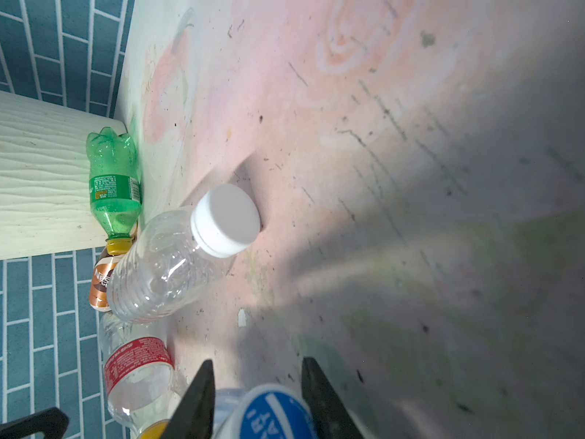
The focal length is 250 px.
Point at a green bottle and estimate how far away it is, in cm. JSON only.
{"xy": [114, 174], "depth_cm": 32.5}
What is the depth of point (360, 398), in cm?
8.7
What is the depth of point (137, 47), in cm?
34.8
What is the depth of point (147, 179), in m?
0.33
